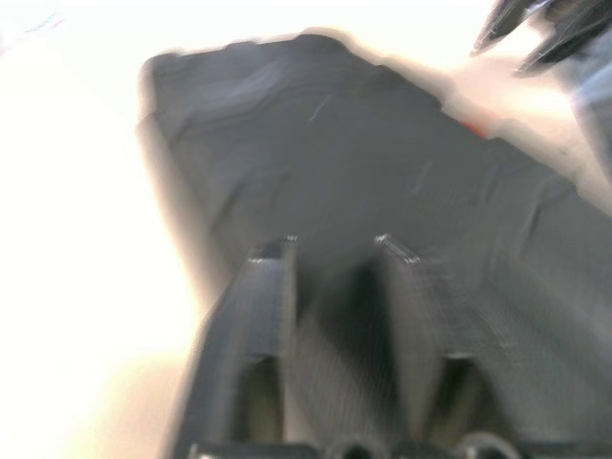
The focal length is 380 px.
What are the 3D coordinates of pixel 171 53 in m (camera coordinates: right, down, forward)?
(-0.074, -0.098, 0.206)

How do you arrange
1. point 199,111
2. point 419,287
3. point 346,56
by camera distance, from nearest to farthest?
1. point 419,287
2. point 199,111
3. point 346,56

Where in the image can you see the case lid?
[382, 172]

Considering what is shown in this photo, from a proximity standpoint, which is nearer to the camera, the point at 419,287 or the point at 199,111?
the point at 419,287

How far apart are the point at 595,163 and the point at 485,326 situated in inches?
6.23

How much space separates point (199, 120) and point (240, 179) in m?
0.050

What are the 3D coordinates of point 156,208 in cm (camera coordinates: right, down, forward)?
(-5.7, -0.8, 14.3)

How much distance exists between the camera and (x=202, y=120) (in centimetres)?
17.3

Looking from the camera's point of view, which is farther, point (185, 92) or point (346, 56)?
point (346, 56)

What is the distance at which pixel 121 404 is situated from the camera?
104mm

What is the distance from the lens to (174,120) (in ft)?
0.576

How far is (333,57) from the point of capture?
0.227 m

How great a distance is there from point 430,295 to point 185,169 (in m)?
0.116

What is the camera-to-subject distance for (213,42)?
8.19 inches

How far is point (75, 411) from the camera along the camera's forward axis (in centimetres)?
10.3

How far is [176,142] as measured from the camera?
0.166m

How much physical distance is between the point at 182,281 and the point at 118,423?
4.5 cm

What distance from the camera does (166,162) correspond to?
0.159 m
